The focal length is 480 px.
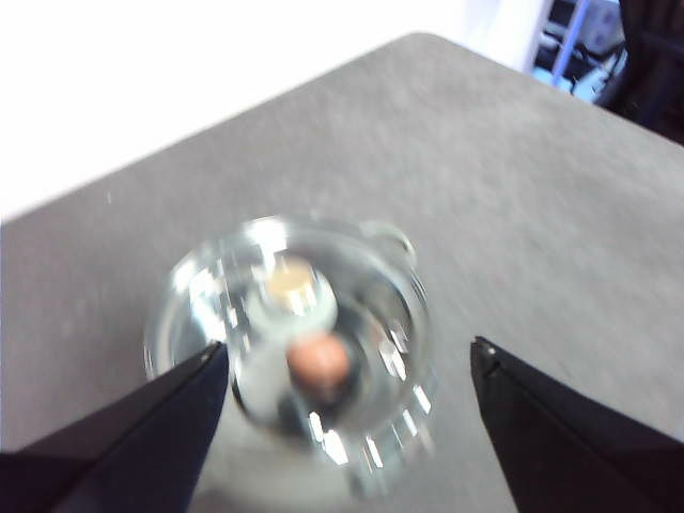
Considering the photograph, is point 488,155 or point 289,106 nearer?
point 488,155

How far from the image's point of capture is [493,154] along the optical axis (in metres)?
0.79

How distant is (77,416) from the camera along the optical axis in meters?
0.49

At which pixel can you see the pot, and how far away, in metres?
(290, 342), 0.369 metres

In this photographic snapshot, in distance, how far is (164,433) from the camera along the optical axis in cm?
9.4

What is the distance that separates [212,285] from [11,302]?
30.8 centimetres

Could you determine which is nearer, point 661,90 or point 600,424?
point 600,424

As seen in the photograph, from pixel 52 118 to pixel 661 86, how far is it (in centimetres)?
144.4

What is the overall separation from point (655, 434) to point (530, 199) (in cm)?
68.6

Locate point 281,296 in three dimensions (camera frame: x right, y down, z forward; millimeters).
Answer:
(-51, 30, 362)

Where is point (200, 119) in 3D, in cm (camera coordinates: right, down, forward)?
(-24.9, -23.0, 81.1)

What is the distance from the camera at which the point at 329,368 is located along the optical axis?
1.586 ft

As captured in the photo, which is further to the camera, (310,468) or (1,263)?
(1,263)

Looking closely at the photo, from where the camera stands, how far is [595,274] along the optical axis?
633 mm

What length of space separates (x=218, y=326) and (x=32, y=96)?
39.7 cm

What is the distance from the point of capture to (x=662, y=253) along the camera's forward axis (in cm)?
65.8

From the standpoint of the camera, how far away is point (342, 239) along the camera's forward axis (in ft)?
1.60

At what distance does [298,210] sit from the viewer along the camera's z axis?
27.46 inches
